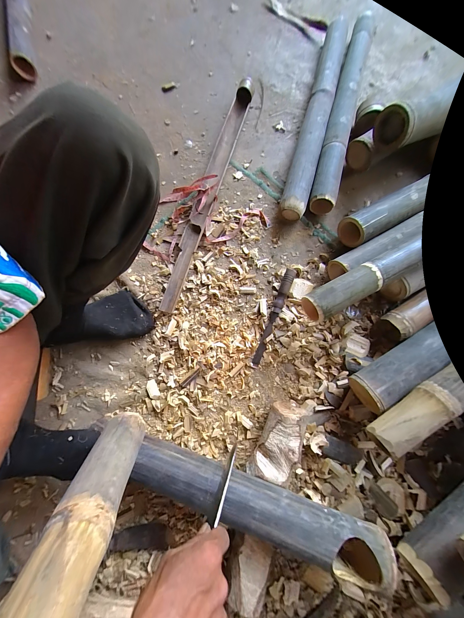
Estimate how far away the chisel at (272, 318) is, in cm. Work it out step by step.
Edges: (293, 268), (252, 365)
True size ≈ 24.3 cm
Size in pixels = √((293 - 252)² + (365 - 268)²) = 105 px
Focal length ≈ 210 px
Distance = focal length · true size / size in pixels = 210 · 24.3 / 105 = 48.6 cm
